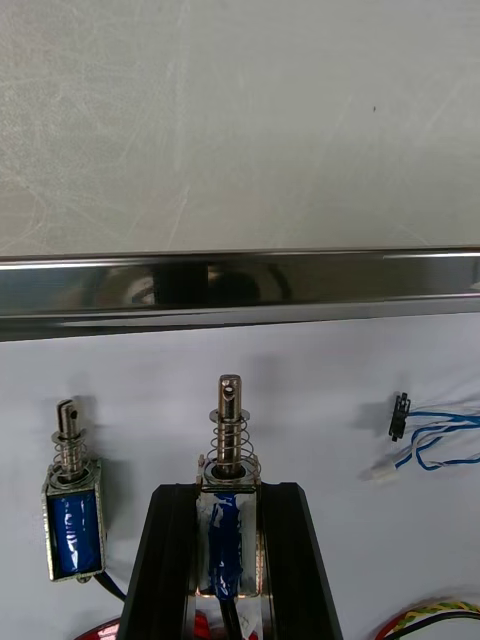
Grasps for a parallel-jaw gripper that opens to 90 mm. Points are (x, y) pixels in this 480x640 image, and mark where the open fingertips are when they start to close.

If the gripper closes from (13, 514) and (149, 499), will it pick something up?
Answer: Yes

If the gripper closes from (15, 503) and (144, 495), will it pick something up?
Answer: Yes

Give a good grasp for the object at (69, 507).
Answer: [[12, 481], [142, 471]]

